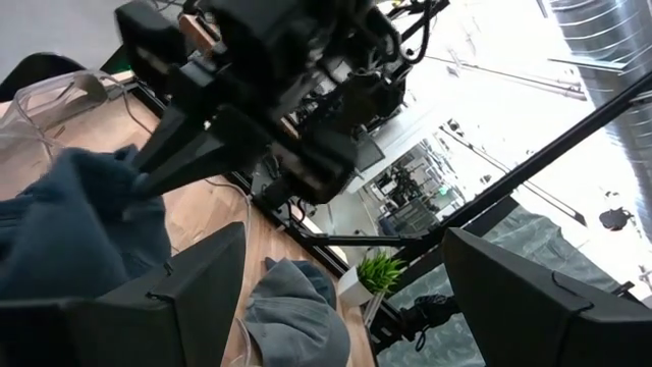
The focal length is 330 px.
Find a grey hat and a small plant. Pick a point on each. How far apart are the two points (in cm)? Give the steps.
Grey hat: at (295, 325), depth ≈ 48.0 cm
Small plant: at (379, 273), depth ≈ 79.3 cm
Offset across the image ≈ 17.0 cm
Depth offset = 79.3 − 48.0 = 31.3 cm
Straight-line distance = √(offset across the image² + depth offset²) = √(17.0² + 31.3²) = 35.6 cm
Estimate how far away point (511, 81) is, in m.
3.831
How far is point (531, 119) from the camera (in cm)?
384.0
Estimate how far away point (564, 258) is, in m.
2.274
